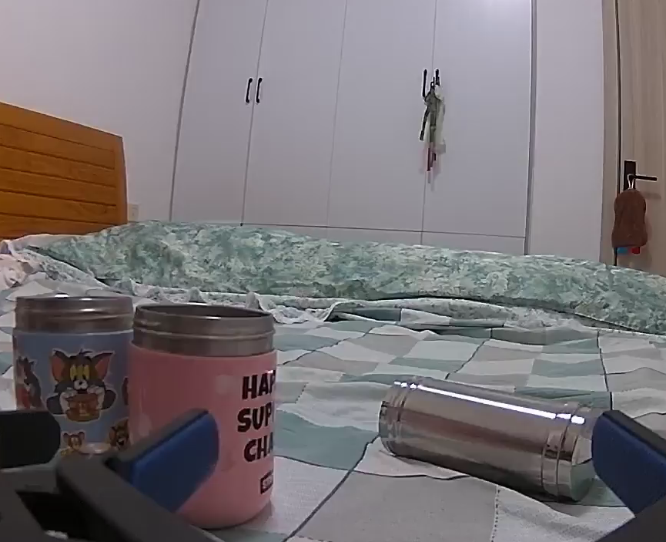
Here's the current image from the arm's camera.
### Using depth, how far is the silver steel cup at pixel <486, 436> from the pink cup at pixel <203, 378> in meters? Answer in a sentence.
The distance from the silver steel cup at pixel <486, 436> to the pink cup at pixel <203, 378> is 0.18 m.

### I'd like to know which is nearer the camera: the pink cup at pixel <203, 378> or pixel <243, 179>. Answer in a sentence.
Of the pink cup at pixel <203, 378> and pixel <243, 179>, the camera is closer to the pink cup at pixel <203, 378>.

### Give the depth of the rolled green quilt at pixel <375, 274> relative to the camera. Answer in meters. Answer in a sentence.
The distance between the lens and the rolled green quilt at pixel <375, 274> is 1.21 m.

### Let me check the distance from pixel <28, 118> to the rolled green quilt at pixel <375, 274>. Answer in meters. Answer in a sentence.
The actual distance between pixel <28, 118> and the rolled green quilt at pixel <375, 274> is close to 1.44 m.

